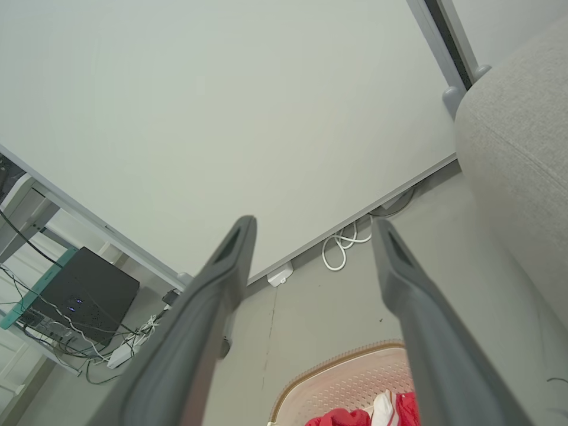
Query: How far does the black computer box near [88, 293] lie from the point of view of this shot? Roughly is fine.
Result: Looks like 182 centimeters.
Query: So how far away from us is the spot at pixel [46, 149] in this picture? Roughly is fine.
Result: Maybe 78 centimeters.
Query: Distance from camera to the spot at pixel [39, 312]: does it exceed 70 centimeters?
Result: yes
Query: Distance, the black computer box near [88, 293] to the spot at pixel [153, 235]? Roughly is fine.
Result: They're about 125 centimeters apart.
